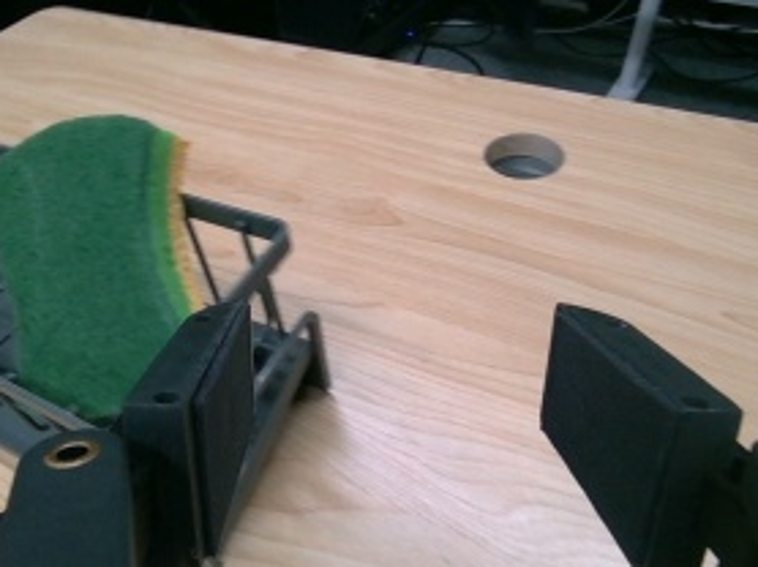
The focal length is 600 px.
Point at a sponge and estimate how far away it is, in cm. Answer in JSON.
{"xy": [80, 200], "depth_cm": 19.6}
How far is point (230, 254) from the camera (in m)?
0.346
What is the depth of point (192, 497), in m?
0.073
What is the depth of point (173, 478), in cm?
7.2
